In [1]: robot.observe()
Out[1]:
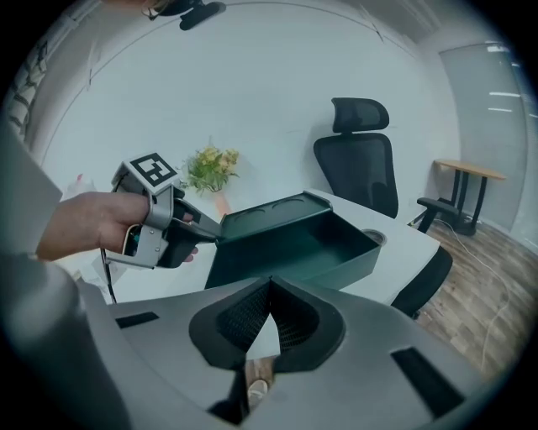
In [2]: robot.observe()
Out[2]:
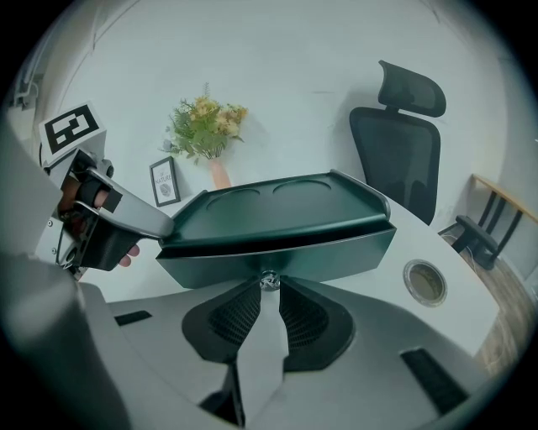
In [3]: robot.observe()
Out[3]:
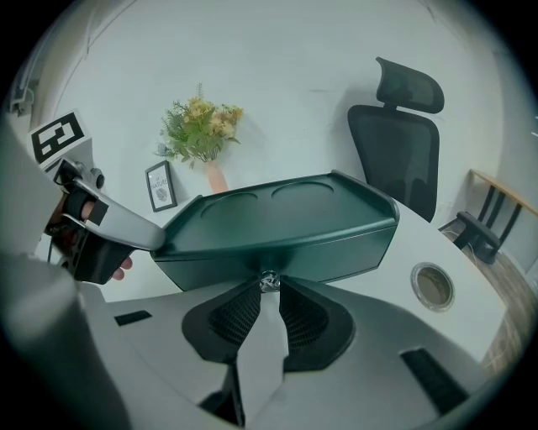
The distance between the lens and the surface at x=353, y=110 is 30.7 centimeters.
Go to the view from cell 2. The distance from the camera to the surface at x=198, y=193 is 52.0 centimeters.
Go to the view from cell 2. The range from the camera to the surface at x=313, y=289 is 7.3 centimeters.
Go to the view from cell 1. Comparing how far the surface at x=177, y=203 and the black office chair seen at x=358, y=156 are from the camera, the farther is the black office chair seen at x=358, y=156.
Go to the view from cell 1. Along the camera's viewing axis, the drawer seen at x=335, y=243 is 22.4 centimeters out.
